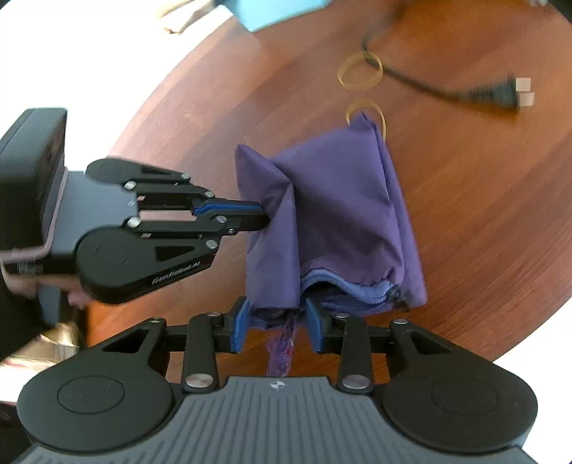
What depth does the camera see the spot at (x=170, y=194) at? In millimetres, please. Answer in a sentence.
The range from the camera to the spot at (x=170, y=194) is 146 millimetres.
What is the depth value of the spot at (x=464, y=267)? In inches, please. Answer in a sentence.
The camera sees the spot at (x=464, y=267) at a depth of 4.7 inches.
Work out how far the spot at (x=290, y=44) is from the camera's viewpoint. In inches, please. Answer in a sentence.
In this image, the depth of the spot at (x=290, y=44) is roughly 8.8 inches.
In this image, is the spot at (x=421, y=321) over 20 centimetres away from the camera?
No.
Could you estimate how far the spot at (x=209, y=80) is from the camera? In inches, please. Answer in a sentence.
The spot at (x=209, y=80) has a depth from the camera of 12.9 inches.
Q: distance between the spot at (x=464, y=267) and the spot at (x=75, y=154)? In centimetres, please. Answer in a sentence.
Taking depth into account, the spot at (x=464, y=267) and the spot at (x=75, y=154) are 83.8 centimetres apart.
